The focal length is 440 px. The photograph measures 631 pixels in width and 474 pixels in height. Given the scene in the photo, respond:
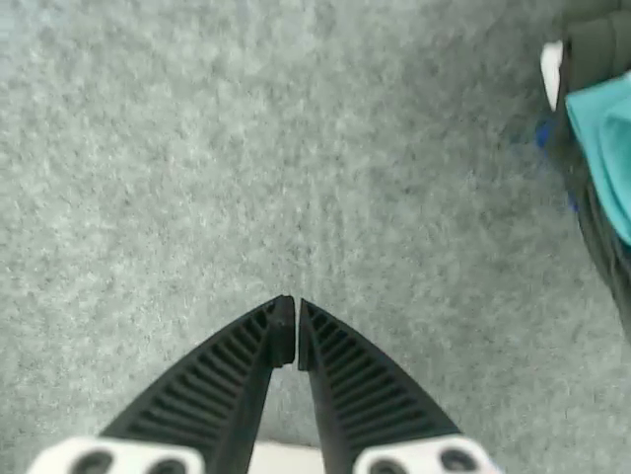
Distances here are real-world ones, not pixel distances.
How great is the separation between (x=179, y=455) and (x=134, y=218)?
0.563 ft

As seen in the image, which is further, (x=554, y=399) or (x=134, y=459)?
(x=554, y=399)

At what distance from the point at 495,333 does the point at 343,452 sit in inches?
6.98

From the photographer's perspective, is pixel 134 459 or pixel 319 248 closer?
pixel 134 459

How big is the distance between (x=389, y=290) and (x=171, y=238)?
114mm

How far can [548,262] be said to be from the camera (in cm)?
22.8

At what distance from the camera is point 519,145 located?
213 mm

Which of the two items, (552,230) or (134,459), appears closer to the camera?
(134,459)

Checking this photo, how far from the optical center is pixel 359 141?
21.2 centimetres

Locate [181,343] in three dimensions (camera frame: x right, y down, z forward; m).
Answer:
(-0.075, 0.055, 0.232)

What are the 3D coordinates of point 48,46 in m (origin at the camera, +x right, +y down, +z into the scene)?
(-0.126, -0.087, 0.202)

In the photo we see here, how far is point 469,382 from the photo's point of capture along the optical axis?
23.6 cm

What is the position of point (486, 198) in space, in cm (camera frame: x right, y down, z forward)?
(8.0, -1.9, 21.9)

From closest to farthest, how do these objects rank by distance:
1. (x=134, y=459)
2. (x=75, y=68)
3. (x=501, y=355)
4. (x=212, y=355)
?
(x=134, y=459) < (x=212, y=355) < (x=75, y=68) < (x=501, y=355)

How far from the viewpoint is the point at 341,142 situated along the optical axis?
212mm

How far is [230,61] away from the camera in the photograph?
0.20 meters

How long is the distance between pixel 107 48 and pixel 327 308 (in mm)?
159

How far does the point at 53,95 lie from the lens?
0.680 feet

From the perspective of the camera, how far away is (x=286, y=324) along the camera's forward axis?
120 mm

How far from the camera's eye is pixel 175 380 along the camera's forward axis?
3.71 inches

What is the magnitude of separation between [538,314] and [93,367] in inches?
9.29

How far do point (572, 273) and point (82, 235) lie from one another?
24.9 cm

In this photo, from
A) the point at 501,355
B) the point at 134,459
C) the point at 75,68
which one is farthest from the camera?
the point at 501,355
